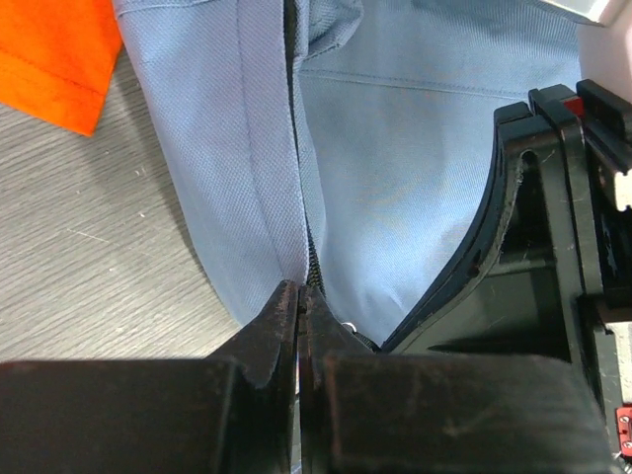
[request] The black zipper near <291, 118> closer than the point at <224, 205>?
[reply] yes
[request] Which is nearest the camera out of the point at <603, 318> and the point at <57, 143>? Tell me briefly.
[reply] Closer: the point at <603, 318>
[request] Nearer to camera: the point at <24, 167>, or the point at <266, 318>? Tell me briefly.
[reply] Should be the point at <266, 318>.
[request] which is deeper the point at <313, 298> or the point at <386, 112>
Tell me briefly.
[reply] I'd go with the point at <386, 112>.
[request] Could you tell me how far apart the point at <603, 318> and the point at <386, 112> really are? Answer in metres. Tell me briefly.
[reply] It comes to 0.141 meters.
